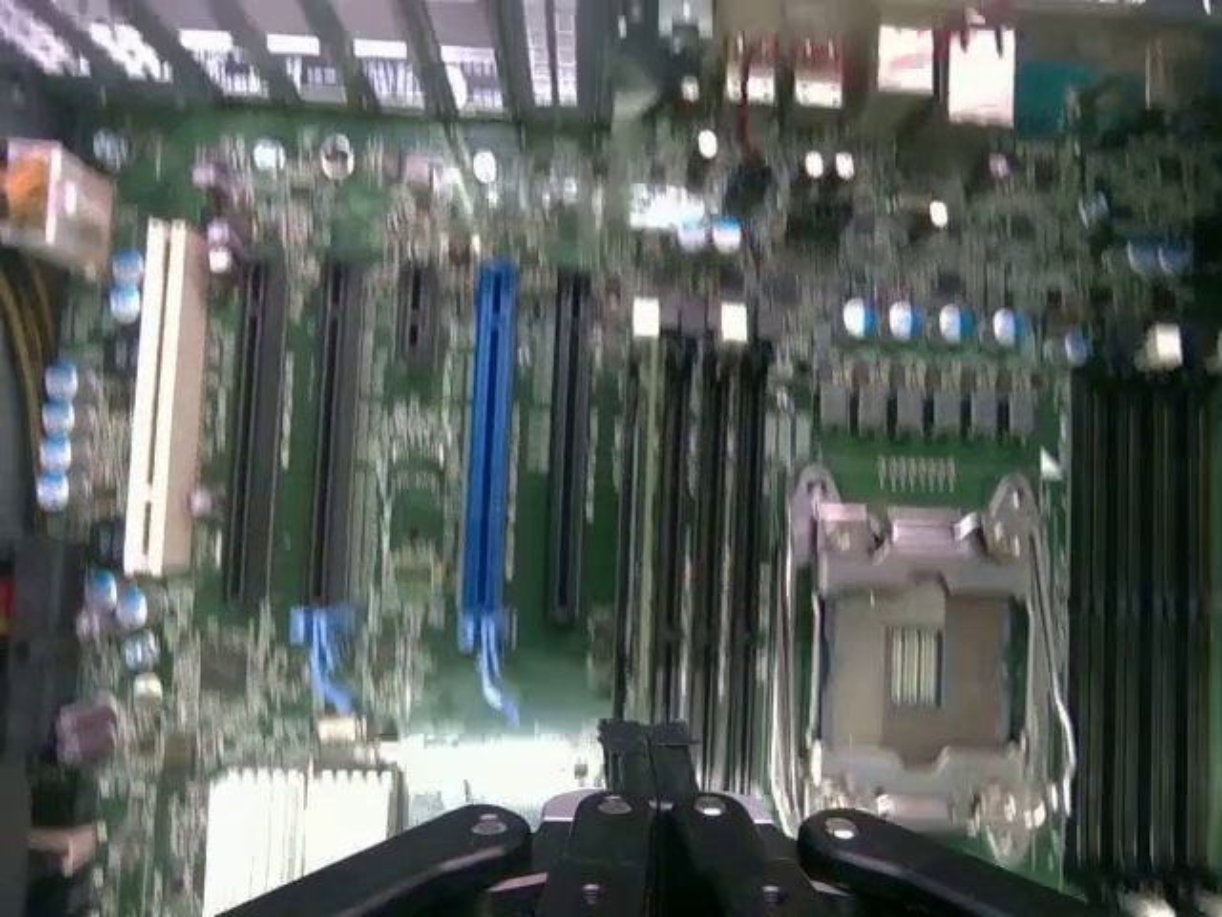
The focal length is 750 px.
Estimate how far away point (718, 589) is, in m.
0.20
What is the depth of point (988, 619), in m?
0.20
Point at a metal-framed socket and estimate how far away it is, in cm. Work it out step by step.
Position in the image: (917, 652)
Opposite edges: (812, 663), (1049, 663)
Size in the image = 1049 - 812 = 237 px
Real size ≈ 6.5 cm
Depth = focal length * real size / size in the image = 750 * 6.5 / 237 = 20.6 cm
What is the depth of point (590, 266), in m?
0.20
